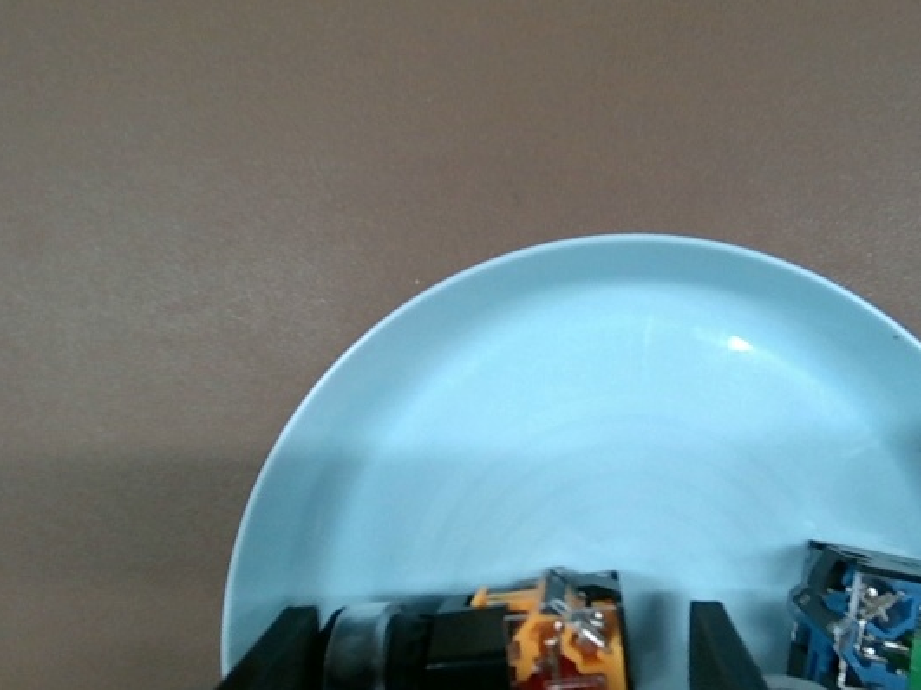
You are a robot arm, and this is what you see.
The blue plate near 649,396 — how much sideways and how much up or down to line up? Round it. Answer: Right: 3 centimetres, then up: 6 centimetres.
